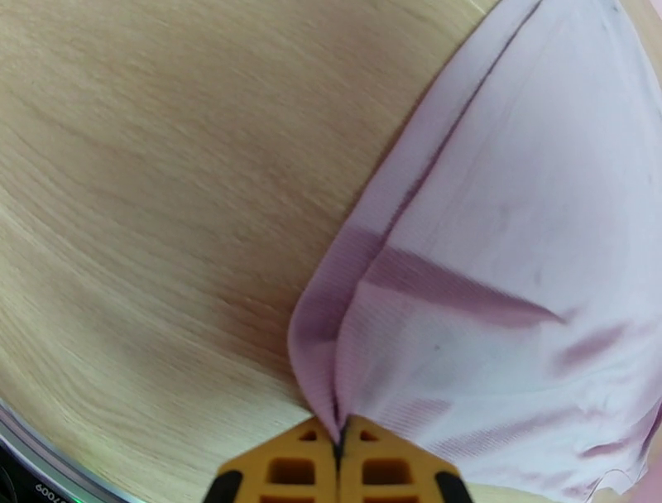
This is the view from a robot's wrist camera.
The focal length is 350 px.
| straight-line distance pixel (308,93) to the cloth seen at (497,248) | 9.4 centimeters |
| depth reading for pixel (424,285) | 12.3 centimeters |
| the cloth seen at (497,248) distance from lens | 13.0 centimeters |
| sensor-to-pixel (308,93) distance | 10.6 centimeters |
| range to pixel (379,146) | 11.4 centimeters |
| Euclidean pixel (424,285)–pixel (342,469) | 7.6 centimeters |
